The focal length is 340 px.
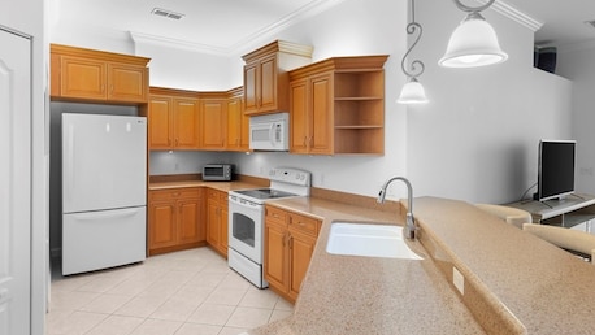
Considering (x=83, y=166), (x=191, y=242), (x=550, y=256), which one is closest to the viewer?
(x=550, y=256)

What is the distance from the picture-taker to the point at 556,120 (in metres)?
4.90

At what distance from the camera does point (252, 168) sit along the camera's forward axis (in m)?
5.06

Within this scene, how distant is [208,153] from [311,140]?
2757 millimetres

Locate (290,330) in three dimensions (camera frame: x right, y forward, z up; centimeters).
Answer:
(-2, 102, -48)

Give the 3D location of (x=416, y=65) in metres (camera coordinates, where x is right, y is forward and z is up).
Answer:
(1.03, 2.92, 0.90)

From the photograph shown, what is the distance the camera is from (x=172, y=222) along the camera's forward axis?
4.51 meters

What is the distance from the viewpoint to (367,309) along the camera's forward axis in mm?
1164

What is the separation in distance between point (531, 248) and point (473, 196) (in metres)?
2.14

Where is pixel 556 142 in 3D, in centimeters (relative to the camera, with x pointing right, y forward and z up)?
(306, 404, 31)

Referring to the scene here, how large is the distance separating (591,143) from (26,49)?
6.71m

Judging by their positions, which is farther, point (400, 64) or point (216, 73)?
point (216, 73)

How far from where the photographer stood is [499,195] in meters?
3.91

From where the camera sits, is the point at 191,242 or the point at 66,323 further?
the point at 191,242

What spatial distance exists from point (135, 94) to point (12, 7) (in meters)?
2.75

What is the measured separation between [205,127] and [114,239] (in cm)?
196

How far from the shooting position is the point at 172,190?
14.7ft

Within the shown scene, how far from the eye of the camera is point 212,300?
3249mm

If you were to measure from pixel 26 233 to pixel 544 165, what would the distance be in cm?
469

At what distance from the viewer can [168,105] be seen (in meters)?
4.69

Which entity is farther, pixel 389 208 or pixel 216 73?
pixel 216 73

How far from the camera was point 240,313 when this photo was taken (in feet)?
9.92

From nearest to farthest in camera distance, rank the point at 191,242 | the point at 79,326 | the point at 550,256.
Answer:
the point at 550,256, the point at 79,326, the point at 191,242
